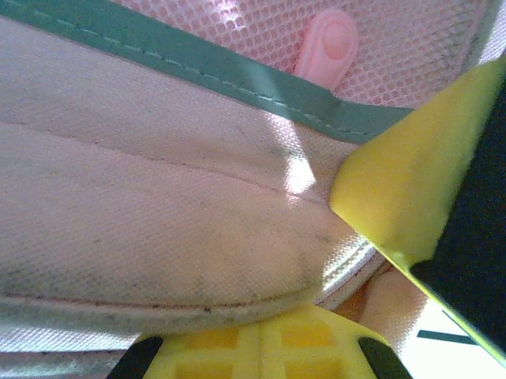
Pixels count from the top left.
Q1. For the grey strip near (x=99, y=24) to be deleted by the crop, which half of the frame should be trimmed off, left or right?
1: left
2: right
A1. 1

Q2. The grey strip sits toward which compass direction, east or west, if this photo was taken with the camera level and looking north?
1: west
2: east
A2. 1

